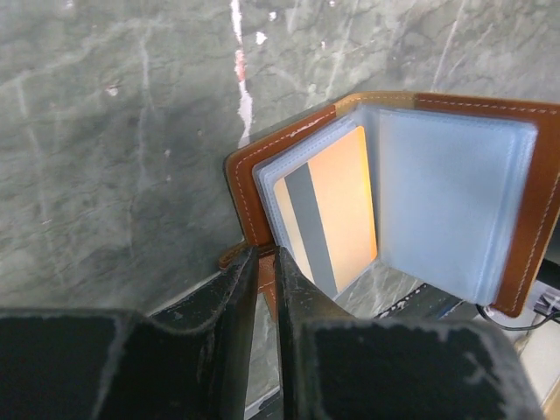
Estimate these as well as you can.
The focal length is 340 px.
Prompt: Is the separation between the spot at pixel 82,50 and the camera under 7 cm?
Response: No.

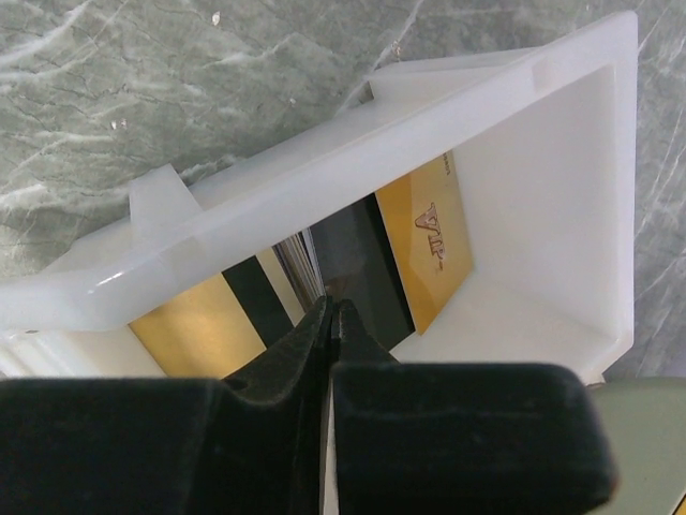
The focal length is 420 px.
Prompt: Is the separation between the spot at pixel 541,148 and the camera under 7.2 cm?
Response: No.

